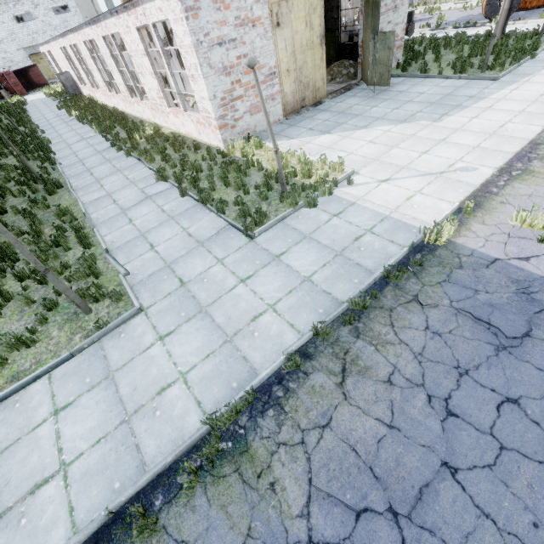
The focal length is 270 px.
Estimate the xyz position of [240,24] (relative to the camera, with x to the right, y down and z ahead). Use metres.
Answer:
(-1.12, -8.92, 9.80)

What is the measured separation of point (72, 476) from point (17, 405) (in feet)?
6.71

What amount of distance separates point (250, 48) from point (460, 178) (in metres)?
8.99

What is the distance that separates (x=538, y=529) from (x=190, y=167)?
38.7 feet

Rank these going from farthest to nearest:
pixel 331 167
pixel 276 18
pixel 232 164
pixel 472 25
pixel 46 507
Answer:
1. pixel 472 25
2. pixel 276 18
3. pixel 232 164
4. pixel 331 167
5. pixel 46 507

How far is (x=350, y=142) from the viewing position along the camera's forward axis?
388 inches

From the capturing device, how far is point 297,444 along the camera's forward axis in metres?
3.69

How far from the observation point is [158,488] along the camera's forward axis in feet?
11.9

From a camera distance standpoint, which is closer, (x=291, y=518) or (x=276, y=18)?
(x=291, y=518)

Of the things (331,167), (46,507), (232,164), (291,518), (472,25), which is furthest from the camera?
(472,25)

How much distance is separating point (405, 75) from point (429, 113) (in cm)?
544

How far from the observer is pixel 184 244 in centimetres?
739

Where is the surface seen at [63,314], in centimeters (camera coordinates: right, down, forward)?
(-487, 98, 635)

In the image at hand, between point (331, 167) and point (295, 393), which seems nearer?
point (295, 393)

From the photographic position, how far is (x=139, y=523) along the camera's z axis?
328 centimetres

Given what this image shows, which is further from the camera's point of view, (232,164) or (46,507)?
(232,164)

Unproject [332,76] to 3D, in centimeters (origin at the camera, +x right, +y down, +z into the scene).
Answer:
(351, -1131, 1570)

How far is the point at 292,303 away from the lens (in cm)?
533

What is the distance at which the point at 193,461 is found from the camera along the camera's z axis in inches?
149

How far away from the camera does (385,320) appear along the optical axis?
186 inches

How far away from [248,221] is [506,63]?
49.4 feet

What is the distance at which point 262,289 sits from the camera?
18.8ft

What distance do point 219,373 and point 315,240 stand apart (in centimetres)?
368
